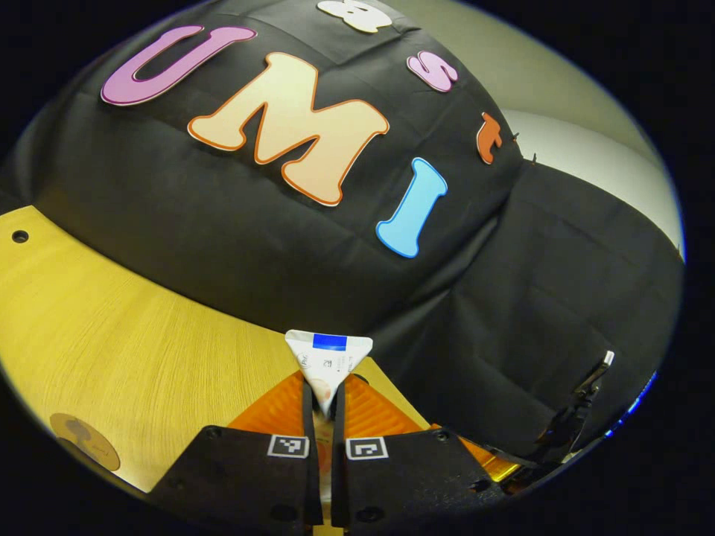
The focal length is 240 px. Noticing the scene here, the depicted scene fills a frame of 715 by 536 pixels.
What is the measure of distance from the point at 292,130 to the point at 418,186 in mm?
351

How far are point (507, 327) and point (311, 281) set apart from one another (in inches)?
22.69

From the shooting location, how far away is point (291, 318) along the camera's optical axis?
559 millimetres

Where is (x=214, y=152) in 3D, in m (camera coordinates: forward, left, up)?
(0.331, 0.253, 0.244)

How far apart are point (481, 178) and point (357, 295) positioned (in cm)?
61.2

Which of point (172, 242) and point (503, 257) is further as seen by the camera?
point (503, 257)

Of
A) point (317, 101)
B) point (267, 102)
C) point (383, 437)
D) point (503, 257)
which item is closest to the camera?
point (383, 437)

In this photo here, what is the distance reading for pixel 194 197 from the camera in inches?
13.70

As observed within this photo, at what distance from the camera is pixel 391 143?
501 mm

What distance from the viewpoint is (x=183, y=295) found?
1.344 feet

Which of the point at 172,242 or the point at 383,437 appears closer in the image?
the point at 383,437

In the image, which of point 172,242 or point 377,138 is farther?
point 377,138

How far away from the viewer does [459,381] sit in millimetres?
589

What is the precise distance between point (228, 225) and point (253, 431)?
0.431m

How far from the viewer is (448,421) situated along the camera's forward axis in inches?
20.29

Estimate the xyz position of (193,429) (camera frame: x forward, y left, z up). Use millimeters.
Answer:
(166, 187, -220)

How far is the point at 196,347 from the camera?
0.313 metres

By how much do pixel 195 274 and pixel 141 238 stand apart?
0.484ft

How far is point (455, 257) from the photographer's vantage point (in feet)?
2.463

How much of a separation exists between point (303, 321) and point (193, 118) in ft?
1.909

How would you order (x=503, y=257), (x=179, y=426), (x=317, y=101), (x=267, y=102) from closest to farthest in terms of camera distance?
1. (x=179, y=426)
2. (x=267, y=102)
3. (x=317, y=101)
4. (x=503, y=257)

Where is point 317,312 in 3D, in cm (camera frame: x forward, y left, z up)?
(58.8, 10.0, -12.8)

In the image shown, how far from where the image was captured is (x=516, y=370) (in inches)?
18.67
